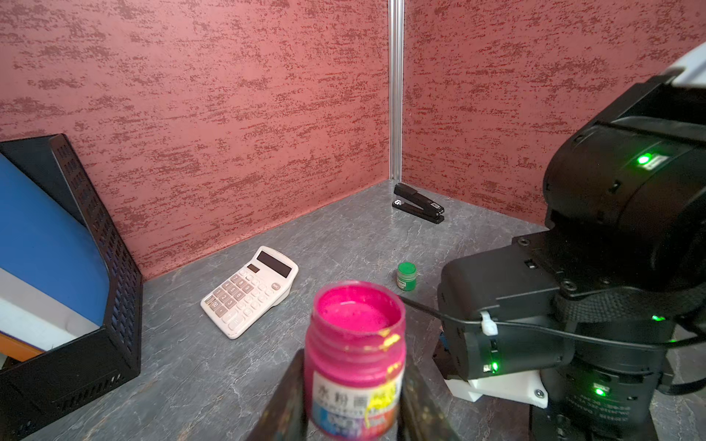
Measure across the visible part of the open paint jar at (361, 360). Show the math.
Real size ≈ 2.9 cm
Endpoints: (304, 359), (405, 362)
Size in the image = √((405 - 304)² + (362 - 359)²) = 101 px
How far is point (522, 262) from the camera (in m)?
0.148
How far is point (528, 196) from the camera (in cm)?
63.3
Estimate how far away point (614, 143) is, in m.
0.132
